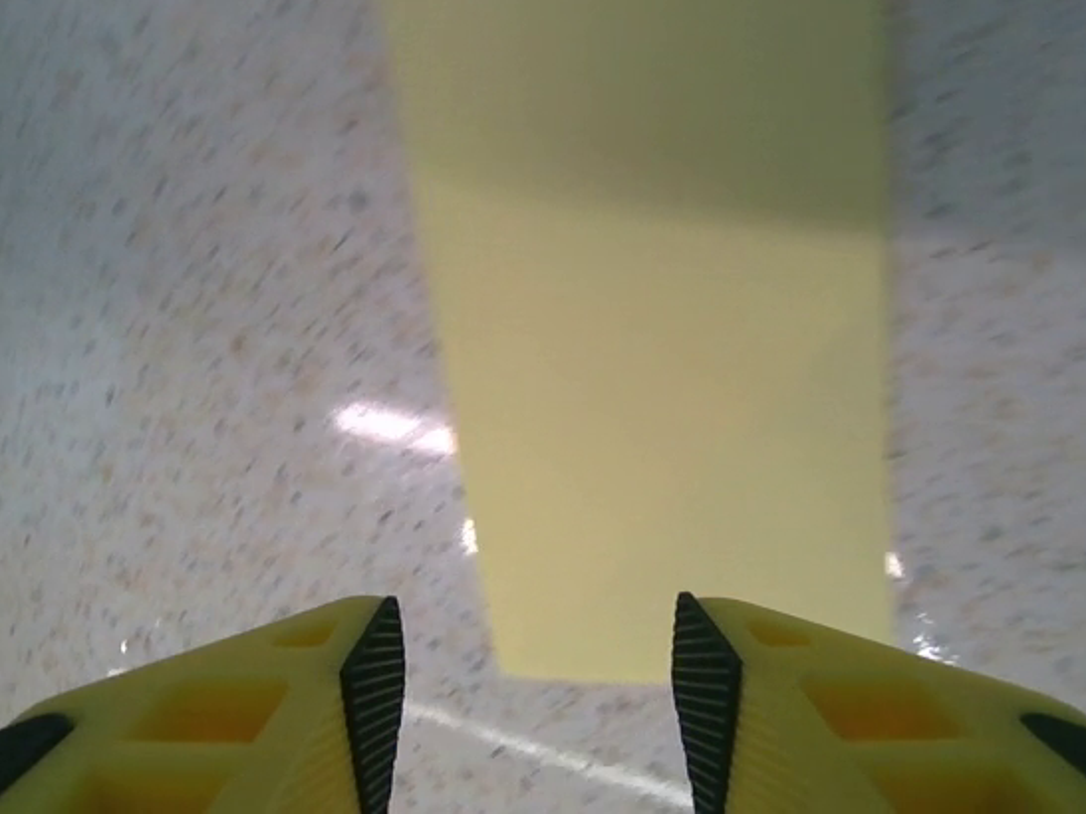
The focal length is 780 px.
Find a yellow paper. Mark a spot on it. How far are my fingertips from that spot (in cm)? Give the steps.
Where the fingertips would meet: pixel (538, 634), depth ≈ 9.3 cm
Yellow paper: pixel (636, 44), depth ≈ 15.4 cm
Ahead = object depth - fingertip depth = 15.4 - 9.3 = 6.1 cm
Right of the fingertips ≈ 2.0 cm
Down from the fingertips ≈ -9.4 cm
Total distance = sqrt(ahead^2 + right^2 + down^2) = sqrt(6.1^2 + 2.0^2 + (-9.4)^2) = 11.4 cm
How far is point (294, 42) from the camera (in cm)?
17.2
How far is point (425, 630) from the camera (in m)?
0.207
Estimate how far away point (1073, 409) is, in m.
0.150
